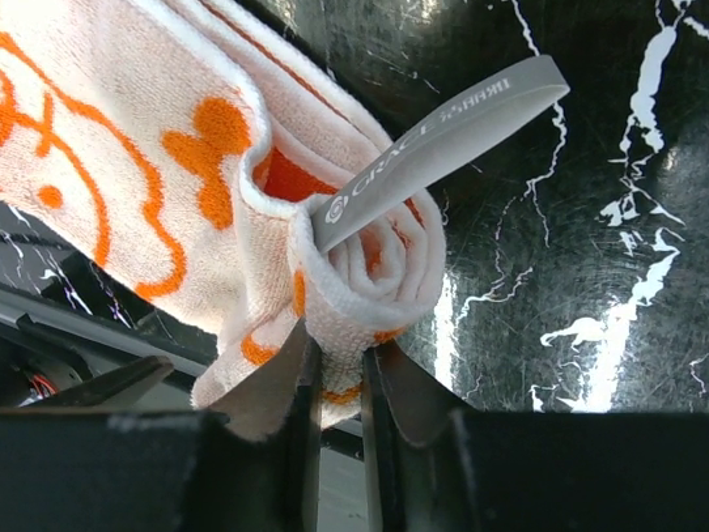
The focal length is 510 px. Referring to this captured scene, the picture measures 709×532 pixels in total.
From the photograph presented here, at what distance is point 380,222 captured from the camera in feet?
0.422

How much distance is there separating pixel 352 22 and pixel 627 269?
95mm

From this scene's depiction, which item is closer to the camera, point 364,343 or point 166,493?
point 166,493

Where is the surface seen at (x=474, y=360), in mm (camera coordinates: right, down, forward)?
(42, 33, 180)

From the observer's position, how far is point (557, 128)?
0.393ft

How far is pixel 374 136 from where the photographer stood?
136 mm

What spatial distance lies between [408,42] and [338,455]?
0.212 metres

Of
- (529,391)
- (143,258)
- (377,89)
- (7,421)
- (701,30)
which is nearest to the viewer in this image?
(7,421)

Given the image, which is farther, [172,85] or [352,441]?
[352,441]

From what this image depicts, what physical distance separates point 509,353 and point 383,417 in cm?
9.6

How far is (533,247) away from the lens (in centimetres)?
14.2

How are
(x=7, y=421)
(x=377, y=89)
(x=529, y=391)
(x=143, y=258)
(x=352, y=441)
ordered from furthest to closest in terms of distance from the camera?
1. (x=352, y=441)
2. (x=143, y=258)
3. (x=529, y=391)
4. (x=377, y=89)
5. (x=7, y=421)

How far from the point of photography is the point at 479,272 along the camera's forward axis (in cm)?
15.6

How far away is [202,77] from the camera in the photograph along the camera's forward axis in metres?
0.138

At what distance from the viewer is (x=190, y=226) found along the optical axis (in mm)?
182

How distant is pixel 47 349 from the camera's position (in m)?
0.368

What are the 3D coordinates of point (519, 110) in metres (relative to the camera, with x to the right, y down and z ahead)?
(0.036, -0.034, 0.111)

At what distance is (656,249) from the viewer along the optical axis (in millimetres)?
127

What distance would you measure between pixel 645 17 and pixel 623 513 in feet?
0.336

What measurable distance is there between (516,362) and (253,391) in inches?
4.35

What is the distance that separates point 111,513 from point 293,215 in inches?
3.76

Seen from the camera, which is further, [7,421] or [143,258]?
[143,258]

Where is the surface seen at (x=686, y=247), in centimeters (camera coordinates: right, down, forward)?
(8.0, -0.4, 12.3)
